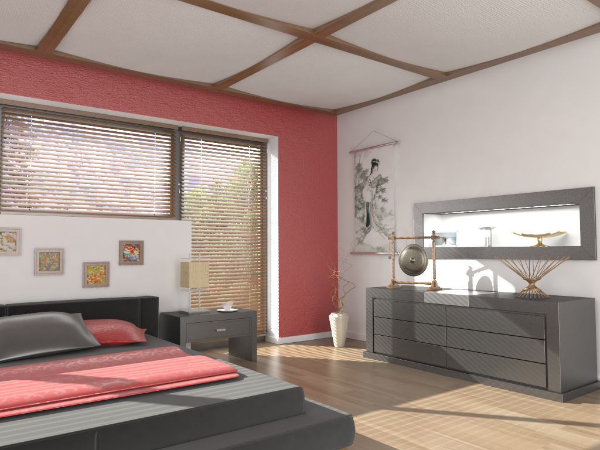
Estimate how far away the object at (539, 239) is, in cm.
404.2
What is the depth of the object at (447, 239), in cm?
472.7
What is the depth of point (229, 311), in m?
4.41
